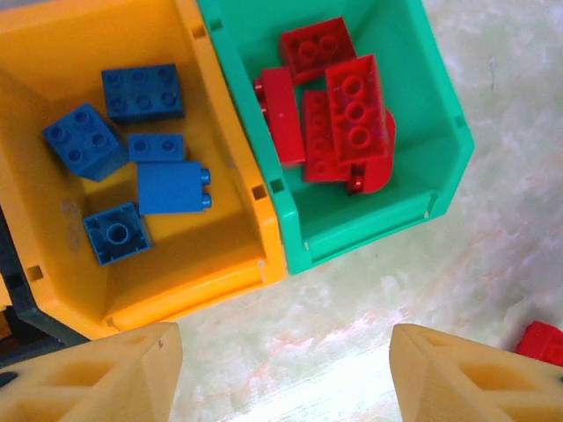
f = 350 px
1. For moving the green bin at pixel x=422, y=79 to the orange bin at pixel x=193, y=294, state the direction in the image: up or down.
down
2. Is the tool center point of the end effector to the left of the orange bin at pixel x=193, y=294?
no
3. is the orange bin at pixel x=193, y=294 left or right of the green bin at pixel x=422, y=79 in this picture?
left
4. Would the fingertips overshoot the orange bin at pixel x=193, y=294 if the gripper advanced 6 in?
yes
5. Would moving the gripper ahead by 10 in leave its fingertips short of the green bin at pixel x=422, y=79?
no
